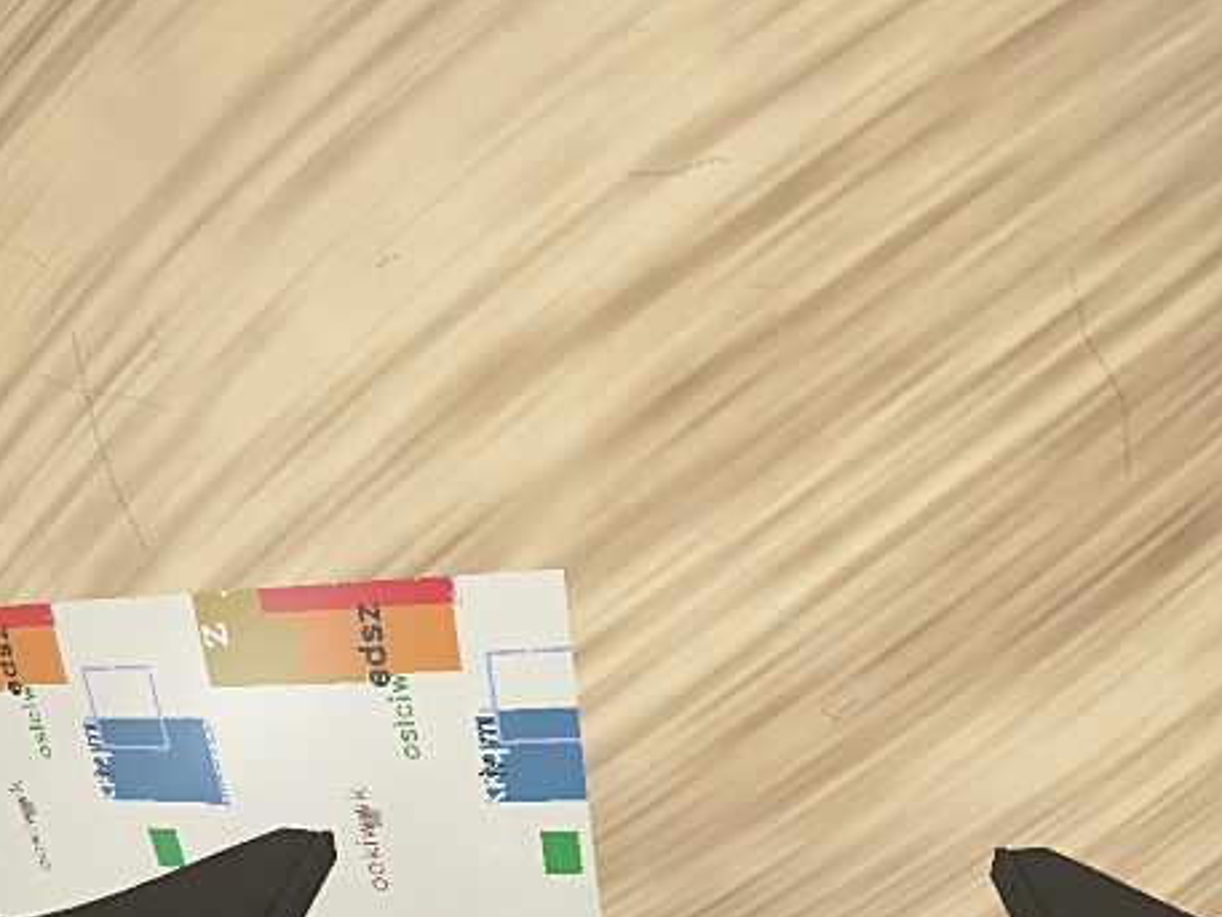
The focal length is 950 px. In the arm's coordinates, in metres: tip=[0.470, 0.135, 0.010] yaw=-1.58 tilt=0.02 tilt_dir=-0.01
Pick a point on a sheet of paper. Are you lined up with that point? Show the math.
Sheet of paper: at (143, 779)
Spot straight below the gripper: (668, 672)
Error right in the image ≈ -0.106 m
Error up in the image ≈ -0.028 m
Image right, in the arm's axes = (cos(yaw), sin(yaw)) = (cos(-1.58), sin(-1.58)) = (-0.009, -1.000)
Image up, in the arm's axes = (-sin(yaw), cos(yaw)) = (1.000, -0.009)
Move = error right × image right + error up × image up = -0.106 × (-0.009, -1.000) + (-0.028) × (1.000, -0.009) = (-0.027, 0.106) m
New position = tip + move = (0.470, 0.135) + (-0.027, 0.106) = (0.443, 0.241) m
Distance to move = √((-0.027)² + 0.106²) = 0.109 m
Lined up (within 0.02 m)? 0.109 ≥ 0.02, so no
